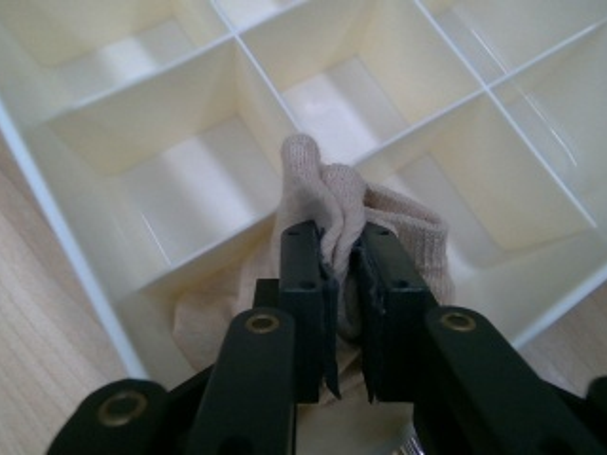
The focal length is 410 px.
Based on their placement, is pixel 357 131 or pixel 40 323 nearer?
pixel 40 323

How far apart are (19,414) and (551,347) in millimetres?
202

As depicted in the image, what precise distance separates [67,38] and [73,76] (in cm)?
1.5

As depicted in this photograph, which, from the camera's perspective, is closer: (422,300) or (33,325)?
(422,300)

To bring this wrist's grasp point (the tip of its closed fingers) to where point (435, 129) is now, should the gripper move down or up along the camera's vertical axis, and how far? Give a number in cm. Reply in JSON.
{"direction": "up", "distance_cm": 4.2}

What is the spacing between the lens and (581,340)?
0.171 meters

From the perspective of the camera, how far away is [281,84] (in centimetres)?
17.5

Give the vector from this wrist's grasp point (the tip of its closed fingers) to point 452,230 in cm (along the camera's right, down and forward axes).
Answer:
(5.5, -0.5, 6.1)

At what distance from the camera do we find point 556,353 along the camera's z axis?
168 millimetres

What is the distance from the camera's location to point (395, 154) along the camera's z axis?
0.147 metres

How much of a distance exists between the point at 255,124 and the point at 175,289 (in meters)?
0.081

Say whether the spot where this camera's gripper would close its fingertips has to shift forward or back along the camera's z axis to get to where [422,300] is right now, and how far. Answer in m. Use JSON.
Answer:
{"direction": "back", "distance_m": 0.039}

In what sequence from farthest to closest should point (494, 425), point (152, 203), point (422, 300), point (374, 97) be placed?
point (374, 97), point (152, 203), point (422, 300), point (494, 425)

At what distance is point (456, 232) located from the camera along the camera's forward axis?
0.173 metres

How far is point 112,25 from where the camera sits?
172 mm

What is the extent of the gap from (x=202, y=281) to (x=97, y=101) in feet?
0.207

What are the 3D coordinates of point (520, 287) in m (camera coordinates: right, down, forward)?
(0.069, 0.019, 0.131)

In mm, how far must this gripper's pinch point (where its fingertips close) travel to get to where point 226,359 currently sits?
57

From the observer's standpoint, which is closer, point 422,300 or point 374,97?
point 422,300

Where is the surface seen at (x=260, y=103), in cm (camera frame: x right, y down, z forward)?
(-1.5, -4.4, 14.5)

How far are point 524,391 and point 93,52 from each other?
0.648 ft

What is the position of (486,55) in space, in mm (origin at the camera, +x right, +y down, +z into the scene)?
(88, -83, 198)

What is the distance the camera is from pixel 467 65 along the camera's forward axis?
140mm

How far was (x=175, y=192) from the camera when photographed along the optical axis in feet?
0.541

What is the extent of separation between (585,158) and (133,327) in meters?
0.192

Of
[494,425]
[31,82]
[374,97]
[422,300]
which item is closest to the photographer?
[494,425]

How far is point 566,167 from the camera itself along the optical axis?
185mm
